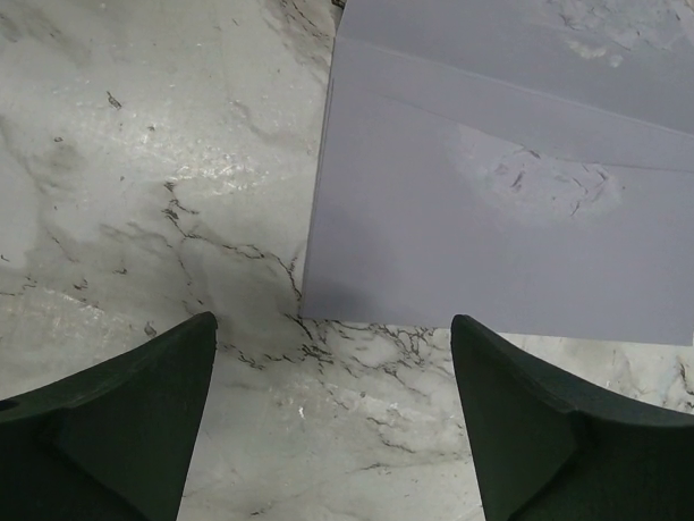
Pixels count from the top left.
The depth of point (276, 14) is 16.7 centimeters.
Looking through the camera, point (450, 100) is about 19.0 centimeters away.
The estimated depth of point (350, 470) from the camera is 19.1 centimeters.
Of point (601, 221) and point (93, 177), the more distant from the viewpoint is point (601, 221).
